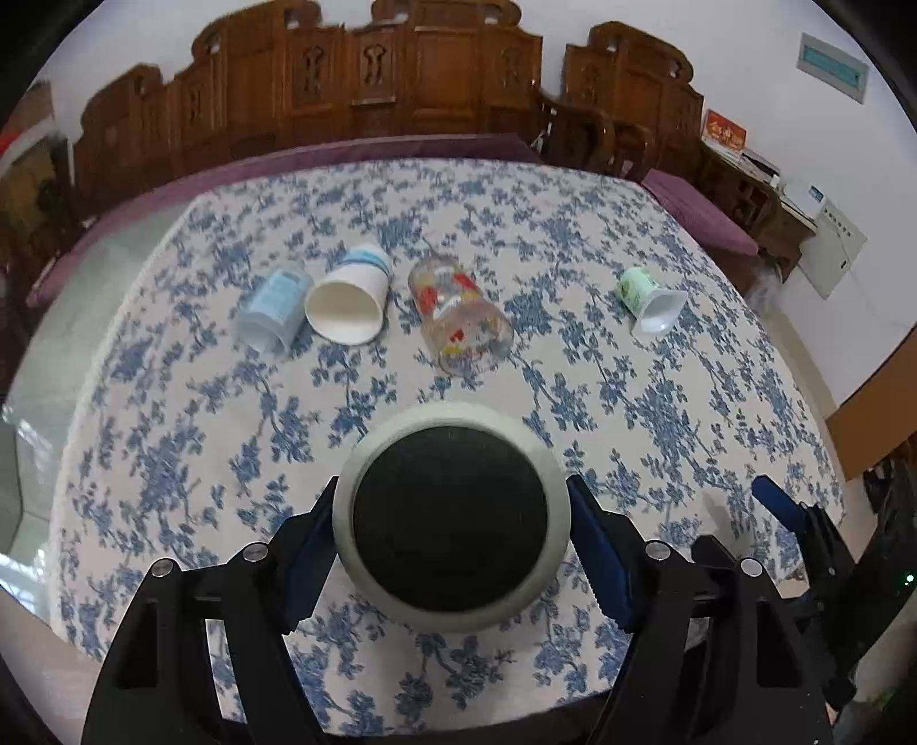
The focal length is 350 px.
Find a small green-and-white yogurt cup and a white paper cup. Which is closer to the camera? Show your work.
Small green-and-white yogurt cup: at (648, 298), depth ≈ 31.6 cm
White paper cup: at (350, 298), depth ≈ 28.2 cm
Comparison: 28.2 < 31.6
Closer to the camera: white paper cup
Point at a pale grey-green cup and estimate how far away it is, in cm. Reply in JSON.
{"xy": [453, 516], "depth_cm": 9.1}
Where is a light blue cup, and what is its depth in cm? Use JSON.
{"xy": [275, 310], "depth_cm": 26.6}
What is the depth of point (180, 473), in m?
0.225
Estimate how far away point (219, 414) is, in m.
0.261
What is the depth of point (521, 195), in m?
0.522
